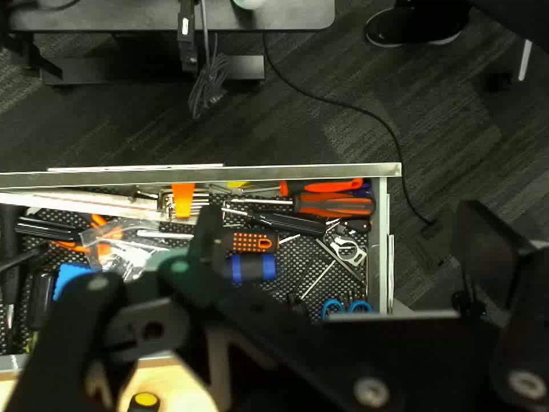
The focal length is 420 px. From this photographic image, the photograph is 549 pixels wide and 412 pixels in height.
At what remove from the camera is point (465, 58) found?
4.144 ft

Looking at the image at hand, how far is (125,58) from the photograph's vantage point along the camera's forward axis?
1120 mm

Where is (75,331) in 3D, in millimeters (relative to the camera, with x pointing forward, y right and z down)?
(85, -40, 25)

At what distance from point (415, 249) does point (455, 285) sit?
17.1 centimetres

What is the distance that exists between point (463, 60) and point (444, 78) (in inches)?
3.16

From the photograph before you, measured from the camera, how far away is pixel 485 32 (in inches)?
49.81

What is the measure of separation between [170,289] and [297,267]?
0.49 m

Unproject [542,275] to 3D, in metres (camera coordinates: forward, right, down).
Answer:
(0.094, 0.061, 0.016)

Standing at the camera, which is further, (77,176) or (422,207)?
(422,207)

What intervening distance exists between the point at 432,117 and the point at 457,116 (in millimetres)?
80

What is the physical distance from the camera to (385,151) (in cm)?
123.7

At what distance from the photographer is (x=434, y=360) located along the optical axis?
0.261 ft

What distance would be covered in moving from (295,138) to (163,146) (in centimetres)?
37.6

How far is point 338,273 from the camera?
0.59 metres

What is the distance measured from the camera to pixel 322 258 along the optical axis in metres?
0.59

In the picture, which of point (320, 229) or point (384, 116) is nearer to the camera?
point (320, 229)

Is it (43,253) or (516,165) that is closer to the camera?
(43,253)

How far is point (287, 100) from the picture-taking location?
47.55 inches

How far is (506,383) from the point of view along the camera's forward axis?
0.216 ft

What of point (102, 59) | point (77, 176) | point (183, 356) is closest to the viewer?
point (183, 356)

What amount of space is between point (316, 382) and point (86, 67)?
4.025 feet

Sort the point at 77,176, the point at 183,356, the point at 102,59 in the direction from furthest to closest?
the point at 102,59, the point at 77,176, the point at 183,356

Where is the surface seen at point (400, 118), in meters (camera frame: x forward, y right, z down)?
(1.250, 0.375, -0.262)
